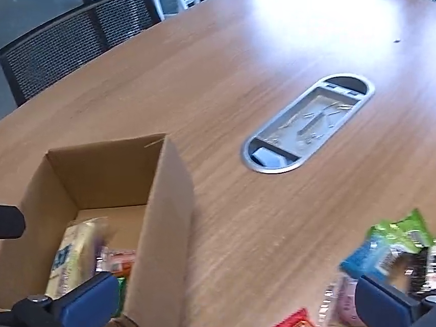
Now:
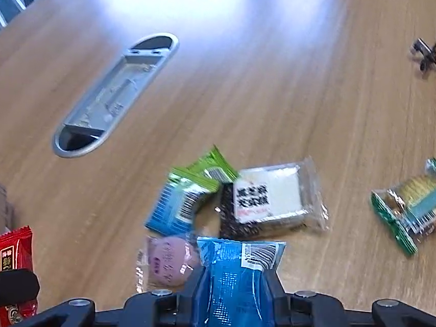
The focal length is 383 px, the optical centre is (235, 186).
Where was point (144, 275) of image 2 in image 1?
[330, 308]
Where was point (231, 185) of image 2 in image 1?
[426, 249]
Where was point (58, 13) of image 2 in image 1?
[242, 18]
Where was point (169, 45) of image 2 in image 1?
[364, 91]
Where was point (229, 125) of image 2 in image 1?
[422, 190]
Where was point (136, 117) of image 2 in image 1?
[332, 154]
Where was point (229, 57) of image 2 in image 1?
[424, 122]
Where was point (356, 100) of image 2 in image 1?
out of view
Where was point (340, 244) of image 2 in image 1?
out of view
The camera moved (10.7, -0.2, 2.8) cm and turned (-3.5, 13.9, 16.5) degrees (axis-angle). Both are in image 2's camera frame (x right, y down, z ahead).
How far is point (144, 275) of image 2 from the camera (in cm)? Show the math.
In image 1: (330, 308)
Lens distortion: too large to triangulate
Estimated depth: about 30.4 cm
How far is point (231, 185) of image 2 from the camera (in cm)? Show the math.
In image 1: (426, 249)
Lens distortion: too large to triangulate
Estimated depth: about 32.9 cm
